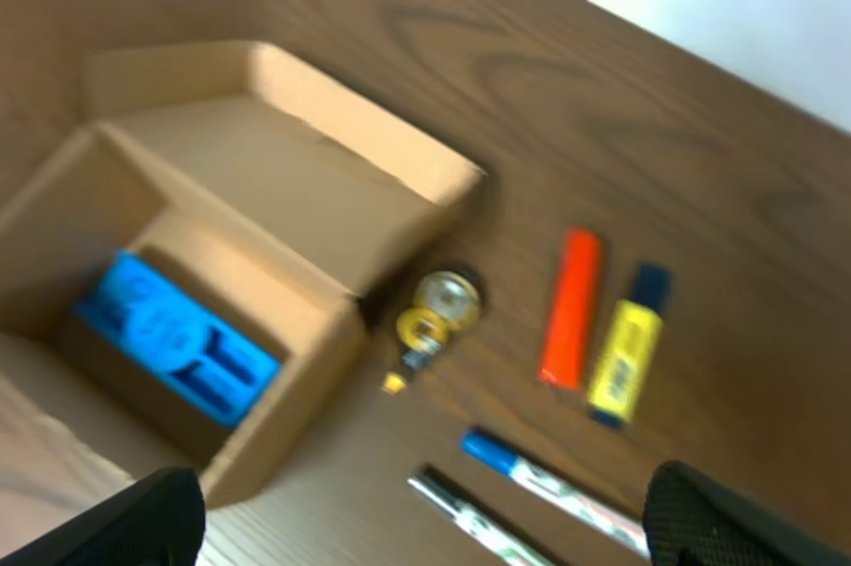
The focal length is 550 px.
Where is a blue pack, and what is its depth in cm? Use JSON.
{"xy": [204, 358], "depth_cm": 36.0}
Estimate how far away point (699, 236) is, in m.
0.404
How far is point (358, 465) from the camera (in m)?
0.364
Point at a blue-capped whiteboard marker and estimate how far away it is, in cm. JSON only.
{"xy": [482, 446], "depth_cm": 35.4}
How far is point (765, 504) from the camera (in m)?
0.354
